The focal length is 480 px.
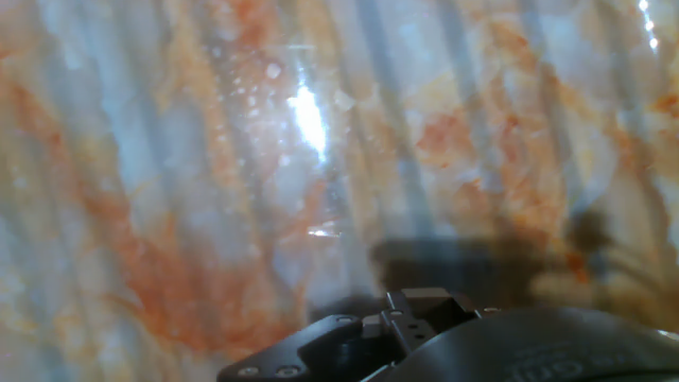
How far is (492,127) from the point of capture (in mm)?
281

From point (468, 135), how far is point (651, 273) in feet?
0.45

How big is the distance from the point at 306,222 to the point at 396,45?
0.12 m

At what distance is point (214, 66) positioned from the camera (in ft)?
0.90

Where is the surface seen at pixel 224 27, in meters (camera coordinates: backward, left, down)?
(-0.275, 0.070, -0.095)

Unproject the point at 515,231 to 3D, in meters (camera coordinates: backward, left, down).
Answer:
(-0.282, -0.099, 0.023)

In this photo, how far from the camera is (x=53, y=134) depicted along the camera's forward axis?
274 millimetres

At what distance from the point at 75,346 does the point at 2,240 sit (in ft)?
0.24

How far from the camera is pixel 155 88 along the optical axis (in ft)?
0.90

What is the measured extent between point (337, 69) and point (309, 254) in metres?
0.11

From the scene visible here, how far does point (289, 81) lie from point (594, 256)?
206 mm

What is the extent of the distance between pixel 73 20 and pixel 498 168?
25.7cm

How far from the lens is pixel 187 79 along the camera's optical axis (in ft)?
0.90

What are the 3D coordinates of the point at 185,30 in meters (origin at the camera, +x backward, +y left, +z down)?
(-0.274, 0.092, -0.093)

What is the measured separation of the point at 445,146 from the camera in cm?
28.0

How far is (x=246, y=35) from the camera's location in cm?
27.5

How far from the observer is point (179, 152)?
276 millimetres

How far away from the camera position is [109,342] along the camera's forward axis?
278 millimetres
